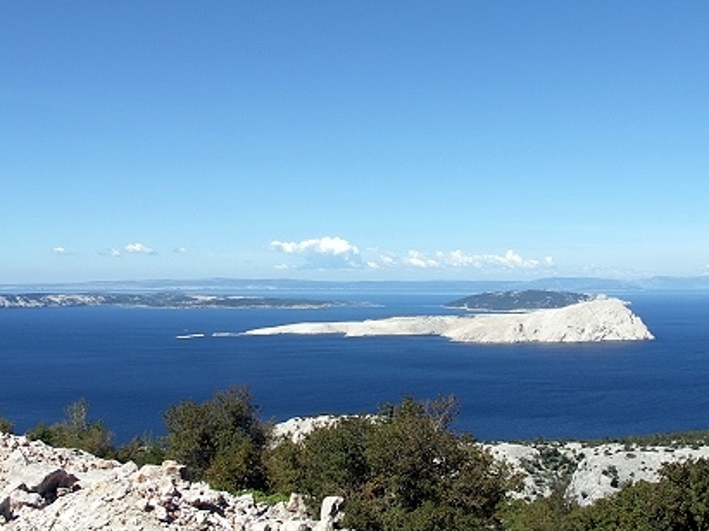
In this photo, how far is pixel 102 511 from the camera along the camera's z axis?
14174 mm

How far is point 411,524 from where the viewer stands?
18389 mm

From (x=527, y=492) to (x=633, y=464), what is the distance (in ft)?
25.3

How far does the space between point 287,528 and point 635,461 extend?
39446 mm

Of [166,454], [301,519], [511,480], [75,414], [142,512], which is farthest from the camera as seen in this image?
[75,414]

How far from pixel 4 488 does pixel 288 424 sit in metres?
42.3

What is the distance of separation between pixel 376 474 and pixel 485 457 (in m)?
3.18

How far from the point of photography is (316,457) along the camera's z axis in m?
24.4

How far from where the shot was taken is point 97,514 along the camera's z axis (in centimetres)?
1408

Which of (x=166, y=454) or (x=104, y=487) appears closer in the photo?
(x=104, y=487)

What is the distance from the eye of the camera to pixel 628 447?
182 ft

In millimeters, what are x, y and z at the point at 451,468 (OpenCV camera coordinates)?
(2716, 5719, 22325)

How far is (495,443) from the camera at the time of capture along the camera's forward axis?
57.9 metres

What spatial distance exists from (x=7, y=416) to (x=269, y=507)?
68.8 metres

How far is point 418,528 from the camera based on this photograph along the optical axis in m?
18.2

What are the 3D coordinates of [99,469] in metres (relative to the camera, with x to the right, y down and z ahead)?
(-6.62, 5.33, 20.65)

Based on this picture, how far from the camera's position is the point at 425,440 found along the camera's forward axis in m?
22.6

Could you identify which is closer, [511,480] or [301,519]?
[301,519]

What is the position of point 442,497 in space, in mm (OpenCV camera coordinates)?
(2314, 6119, 20868)

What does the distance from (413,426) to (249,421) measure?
51.1ft

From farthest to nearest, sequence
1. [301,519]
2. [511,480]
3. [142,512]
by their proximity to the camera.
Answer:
[511,480]
[301,519]
[142,512]

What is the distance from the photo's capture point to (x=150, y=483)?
50.8 feet

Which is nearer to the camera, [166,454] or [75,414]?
[166,454]
